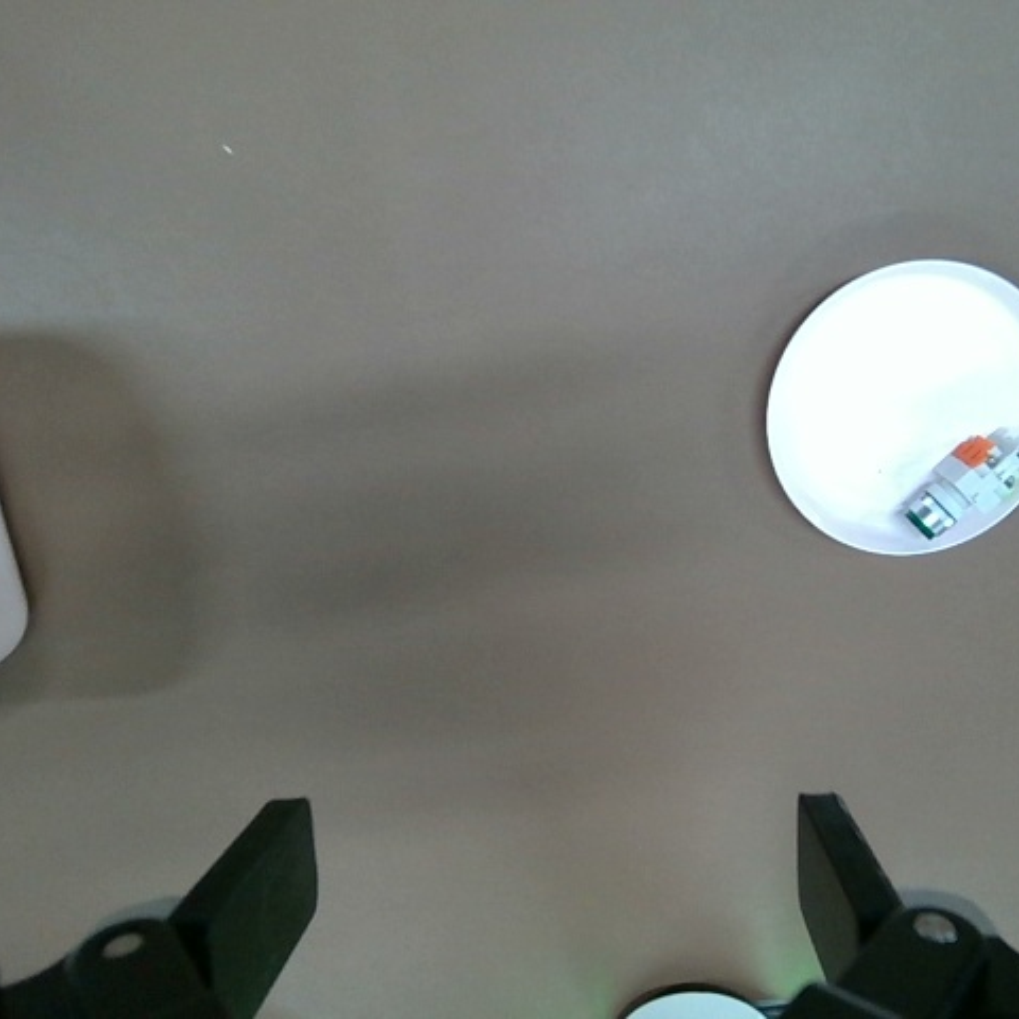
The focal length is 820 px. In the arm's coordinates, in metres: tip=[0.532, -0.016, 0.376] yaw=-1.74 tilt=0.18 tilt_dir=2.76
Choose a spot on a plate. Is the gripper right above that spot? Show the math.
Plate: at (928, 355)
Where the gripper would land: (609, 433)
Error right in the picture ~ 0.200 m
Error up in the picture ~ 0.047 m
Picture right, in the arm's axes = (cos(yaw), sin(yaw)) = (cos(-1.74), sin(-1.74)) = (-0.168, -0.986)
Picture up, in the arm's axes = (-sin(yaw), cos(yaw)) = (0.986, -0.168)
Move = error right * picture right + error up * picture up = 0.200 * (-0.168, -0.986) + 0.047 * (0.986, -0.168) = (0.013, -0.205) m
Target = tip + move = (0.532, -0.016) + (0.013, -0.205) = (0.545, -0.221) m
Length of the move = sqrt(0.013**2 + (-0.205)**2) = 0.205 m
Lined up (within 0.02 m)? 0.205 >= 0.02, so no
